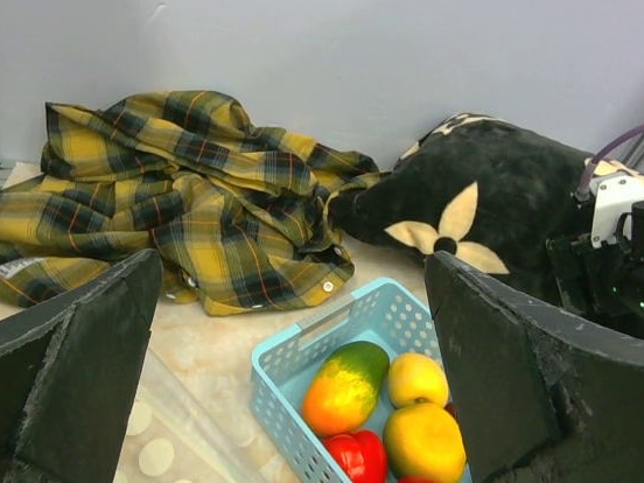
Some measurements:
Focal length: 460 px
| the yellow fruit @ (415, 375) along-axis offset from the jaw tips | 3.3 inches. |
| the yellow fruit @ (415, 375) L/R of the jaws | Right. |
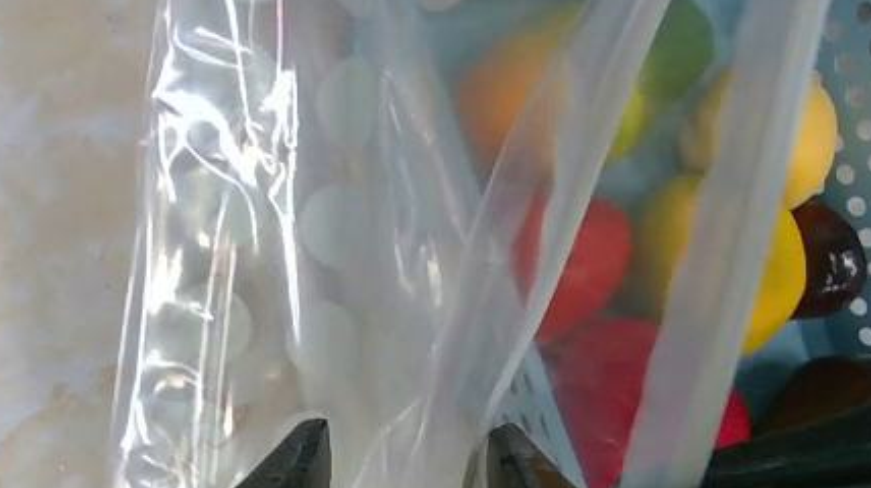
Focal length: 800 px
| the yellow fruit @ (664, 224) along-axis offset from the jaw tips | 5.8 inches. |
| the yellow fruit @ (664, 224) L/R of the jaws | Right. |
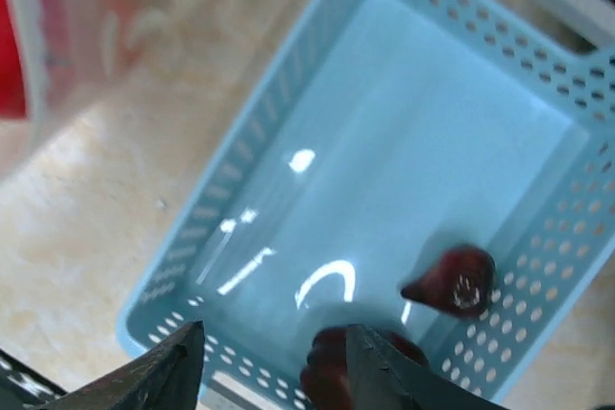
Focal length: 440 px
| the red fruit @ (457, 286) along-axis offset from the jaw tips | 3.5 inches. |
| the blue basket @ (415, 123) L/R of the jaws | Right. |
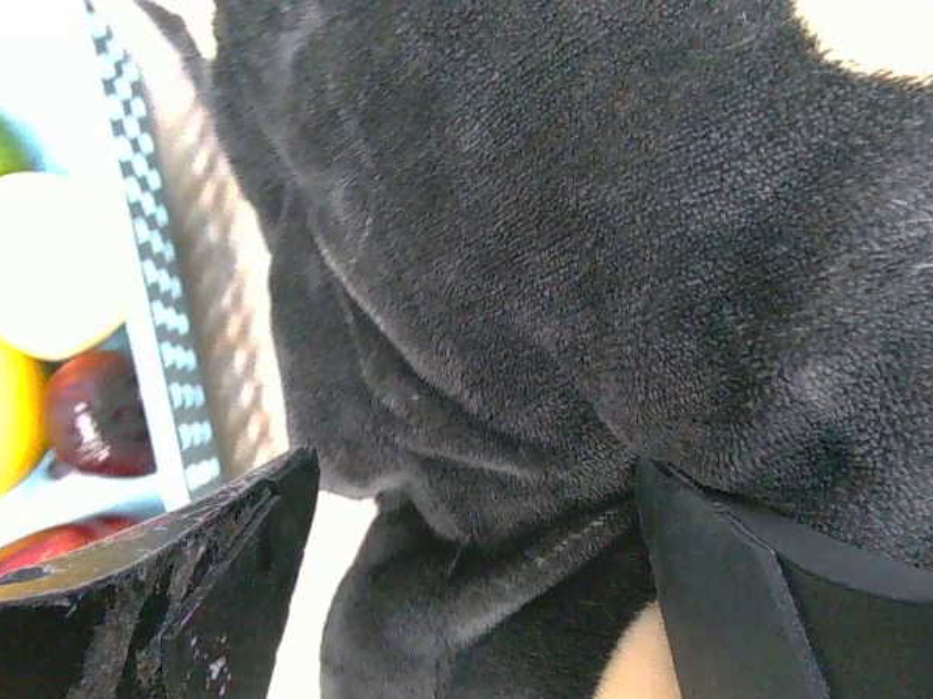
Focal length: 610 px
| the yellow fruit @ (19, 375) along-axis offset from the jaw tips | 2.3 inches. |
| the yellow fruit @ (19, 375) L/R of the jaws | Left. |
